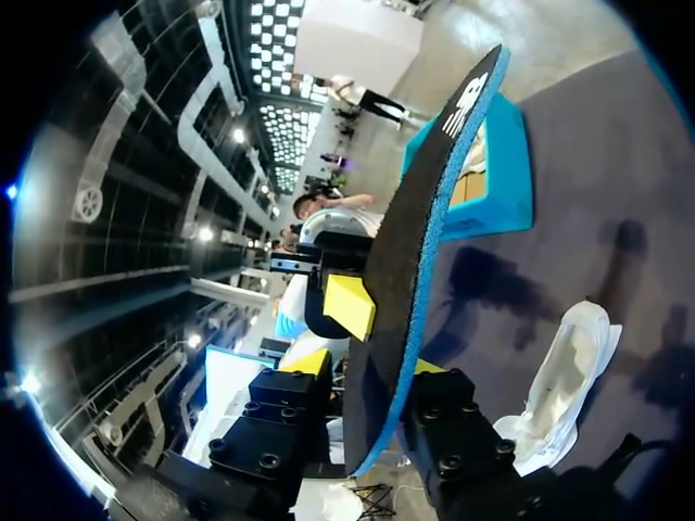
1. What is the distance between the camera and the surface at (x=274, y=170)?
688.7 cm
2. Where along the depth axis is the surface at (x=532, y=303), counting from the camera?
31.0 cm
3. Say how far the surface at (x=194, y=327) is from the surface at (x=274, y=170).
564.4 cm
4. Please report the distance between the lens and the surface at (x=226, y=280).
640.4 cm
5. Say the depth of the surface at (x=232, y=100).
444.7 cm
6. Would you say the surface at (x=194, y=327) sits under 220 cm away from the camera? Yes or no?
No
